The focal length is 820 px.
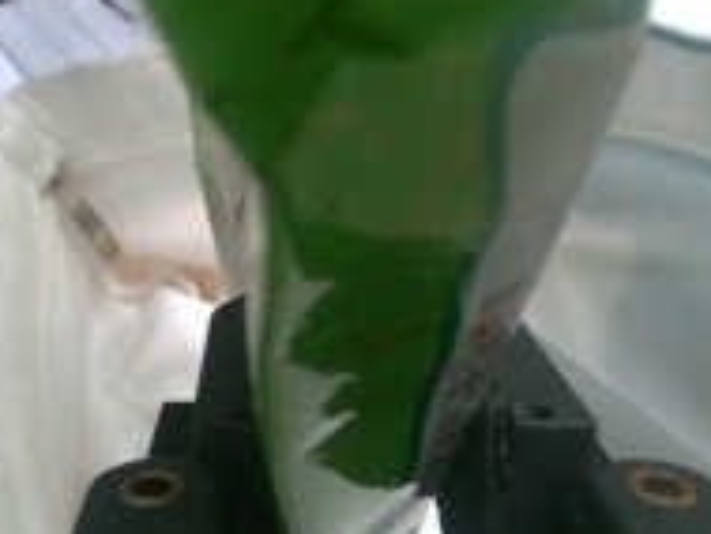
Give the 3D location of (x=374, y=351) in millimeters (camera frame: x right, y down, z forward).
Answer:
(1, 7, 64)

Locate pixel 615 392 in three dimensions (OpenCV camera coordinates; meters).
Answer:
(0.071, 0.035, 0.230)

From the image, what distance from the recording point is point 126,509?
67 mm

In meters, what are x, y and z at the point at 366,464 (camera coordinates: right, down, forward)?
(0.001, 0.018, 0.075)

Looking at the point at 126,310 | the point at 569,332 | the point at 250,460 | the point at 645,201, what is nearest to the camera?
the point at 250,460

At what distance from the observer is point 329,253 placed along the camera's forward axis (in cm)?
5.7

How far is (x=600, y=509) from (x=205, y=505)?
1.33 inches

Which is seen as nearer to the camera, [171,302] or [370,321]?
[370,321]

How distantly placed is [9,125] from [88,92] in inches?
0.92

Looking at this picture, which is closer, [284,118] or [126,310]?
[284,118]

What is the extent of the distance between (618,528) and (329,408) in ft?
0.083

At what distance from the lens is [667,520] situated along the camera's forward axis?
68mm

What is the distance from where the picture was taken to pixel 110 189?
0.796 feet

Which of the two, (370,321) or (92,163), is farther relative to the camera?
(92,163)

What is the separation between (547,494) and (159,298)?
187 millimetres

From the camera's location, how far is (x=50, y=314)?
21.2 centimetres

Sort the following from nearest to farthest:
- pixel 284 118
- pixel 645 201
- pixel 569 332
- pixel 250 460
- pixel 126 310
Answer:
pixel 284 118, pixel 250 460, pixel 645 201, pixel 569 332, pixel 126 310

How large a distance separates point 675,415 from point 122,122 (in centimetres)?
17.0

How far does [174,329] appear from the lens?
233 millimetres

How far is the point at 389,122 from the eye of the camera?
50mm

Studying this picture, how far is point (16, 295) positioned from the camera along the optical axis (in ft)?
0.660

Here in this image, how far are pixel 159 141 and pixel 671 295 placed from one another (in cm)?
14.3

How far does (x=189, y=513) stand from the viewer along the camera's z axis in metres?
0.067
